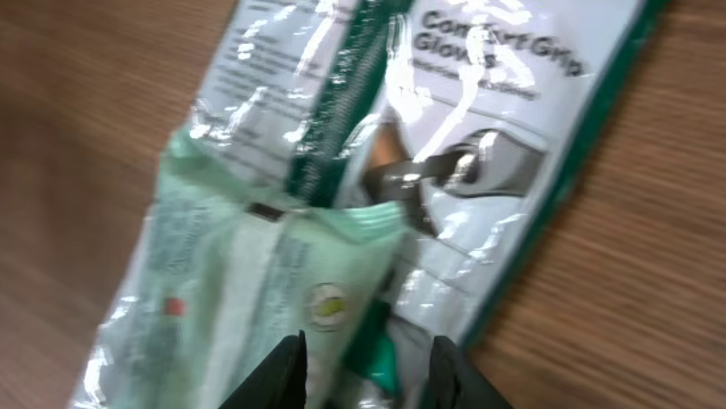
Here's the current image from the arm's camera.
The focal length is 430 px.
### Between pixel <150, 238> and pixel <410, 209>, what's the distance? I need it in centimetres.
7.8 cm

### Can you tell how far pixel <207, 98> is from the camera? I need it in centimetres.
16.3 cm

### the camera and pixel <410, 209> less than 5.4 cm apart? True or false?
false

